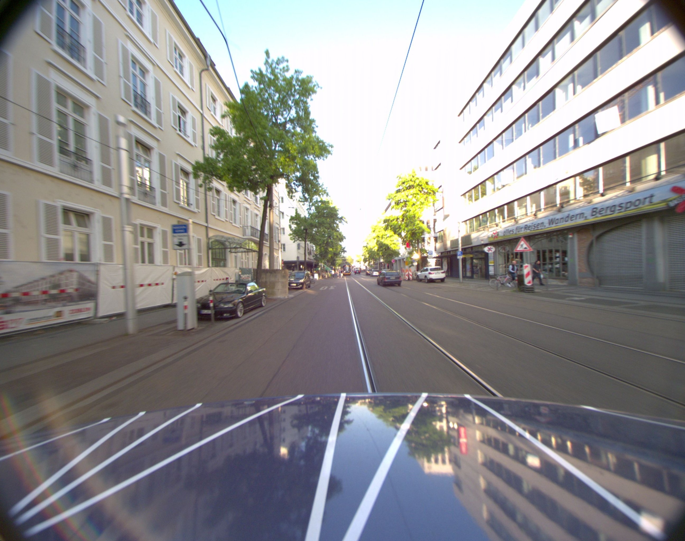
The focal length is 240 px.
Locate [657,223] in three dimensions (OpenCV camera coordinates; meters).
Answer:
(14.20, -2.24, 10.88)

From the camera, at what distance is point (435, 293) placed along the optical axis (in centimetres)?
1517

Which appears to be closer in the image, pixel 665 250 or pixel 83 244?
pixel 83 244

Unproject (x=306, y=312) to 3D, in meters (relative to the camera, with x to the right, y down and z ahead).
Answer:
(-1.56, 1.66, 10.14)

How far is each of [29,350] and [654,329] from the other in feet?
49.7

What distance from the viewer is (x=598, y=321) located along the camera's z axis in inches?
268

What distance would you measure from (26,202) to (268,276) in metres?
9.80

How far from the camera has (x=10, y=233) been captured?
662 centimetres

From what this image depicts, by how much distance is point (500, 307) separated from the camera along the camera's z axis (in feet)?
30.9

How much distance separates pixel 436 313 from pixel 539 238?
17.8 m

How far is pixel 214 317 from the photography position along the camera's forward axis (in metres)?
8.16

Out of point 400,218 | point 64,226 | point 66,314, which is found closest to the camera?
point 66,314

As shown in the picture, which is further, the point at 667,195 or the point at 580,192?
the point at 580,192

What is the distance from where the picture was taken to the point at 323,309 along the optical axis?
1054 cm

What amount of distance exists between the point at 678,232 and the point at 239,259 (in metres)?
25.9

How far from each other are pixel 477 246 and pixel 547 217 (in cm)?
941

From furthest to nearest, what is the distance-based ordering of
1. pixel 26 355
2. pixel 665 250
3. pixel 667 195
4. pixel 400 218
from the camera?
1. pixel 400 218
2. pixel 665 250
3. pixel 667 195
4. pixel 26 355

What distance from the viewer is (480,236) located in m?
24.2

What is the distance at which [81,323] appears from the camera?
8.18 meters

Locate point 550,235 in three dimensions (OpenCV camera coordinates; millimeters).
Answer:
(15529, -2821, 18105)

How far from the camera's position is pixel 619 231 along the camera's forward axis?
12.6 m

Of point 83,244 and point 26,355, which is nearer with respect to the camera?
point 26,355

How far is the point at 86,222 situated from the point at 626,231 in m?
24.2
